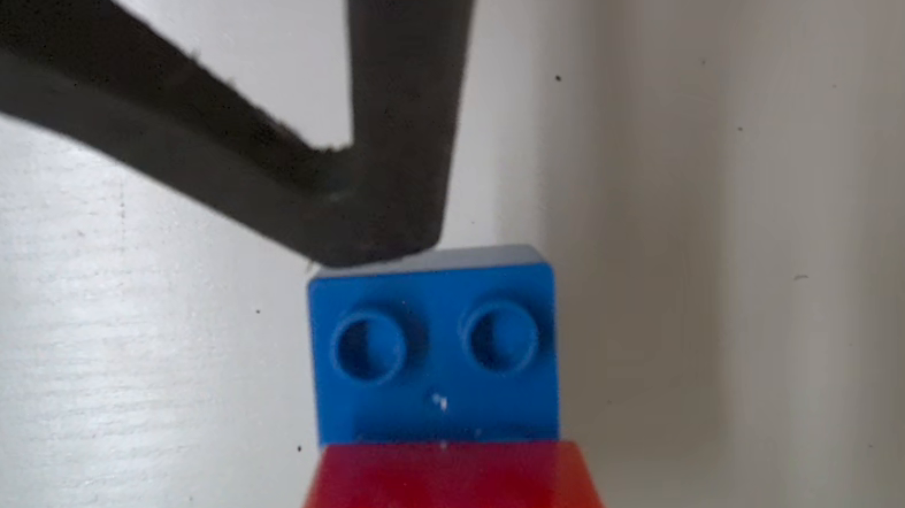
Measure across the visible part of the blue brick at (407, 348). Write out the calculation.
Real size ≈ 2.9 cm
Opposite edges: (311, 352), (555, 343)
Size in pixels = √((555 − 311)² + (352 − 343)²) = 244 px
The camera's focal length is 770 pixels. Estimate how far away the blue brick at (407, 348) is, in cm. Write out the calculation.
Distance = focal length × real size / size in pixels = 770 × 2.9 / 244 = 9.2 cm
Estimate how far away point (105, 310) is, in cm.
19.2
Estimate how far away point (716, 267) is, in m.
0.196
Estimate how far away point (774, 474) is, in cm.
20.7
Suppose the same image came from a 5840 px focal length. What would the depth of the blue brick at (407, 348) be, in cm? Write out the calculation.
Distance = focal length × real size / size in pixels = 5840 × 2.9 / 244 = 69.4 cm
